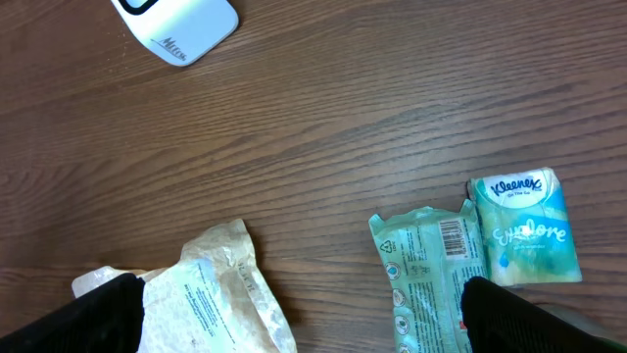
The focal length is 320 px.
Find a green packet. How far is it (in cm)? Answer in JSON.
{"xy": [427, 239], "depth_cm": 23.2}
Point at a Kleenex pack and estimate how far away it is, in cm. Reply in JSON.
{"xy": [519, 199], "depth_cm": 20.9}
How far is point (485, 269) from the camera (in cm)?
21.8
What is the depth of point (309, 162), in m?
0.289
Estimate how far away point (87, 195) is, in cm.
37.6
